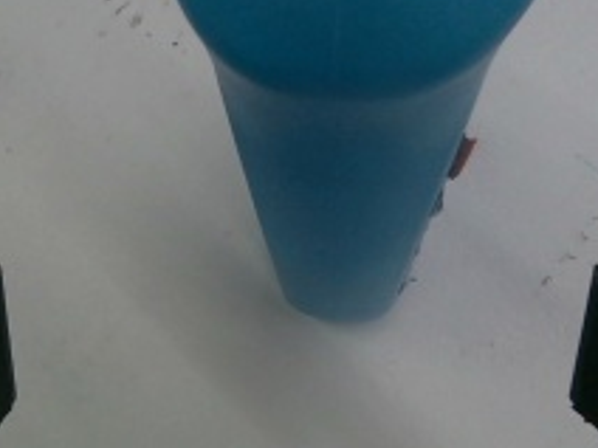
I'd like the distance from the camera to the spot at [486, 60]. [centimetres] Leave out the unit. 8.0
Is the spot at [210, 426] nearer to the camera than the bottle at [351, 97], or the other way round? bottle at [351, 97]
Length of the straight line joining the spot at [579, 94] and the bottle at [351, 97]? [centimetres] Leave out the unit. 19.5
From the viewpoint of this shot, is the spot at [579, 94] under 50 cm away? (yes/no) yes
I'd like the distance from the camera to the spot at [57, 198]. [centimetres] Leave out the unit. 24.1
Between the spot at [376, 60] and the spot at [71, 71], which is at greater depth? spot at [71, 71]
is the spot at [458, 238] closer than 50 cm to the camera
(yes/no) yes
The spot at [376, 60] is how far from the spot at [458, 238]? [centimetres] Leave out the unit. 16.2
